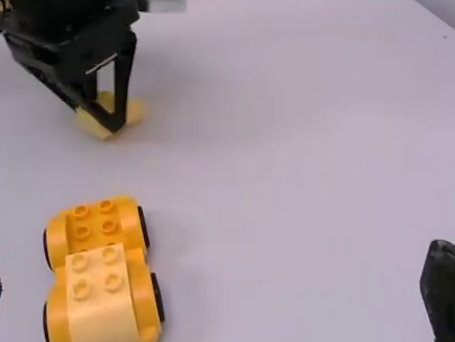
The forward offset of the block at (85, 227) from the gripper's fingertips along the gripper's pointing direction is 5.4 in.
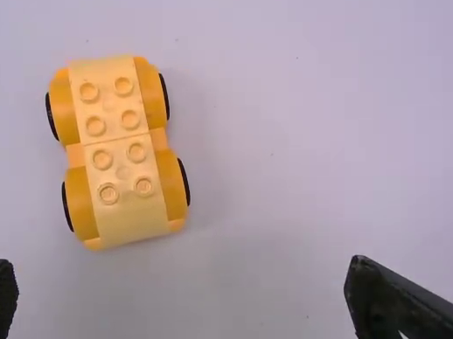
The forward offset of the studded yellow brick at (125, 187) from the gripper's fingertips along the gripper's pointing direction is 2.3 in.
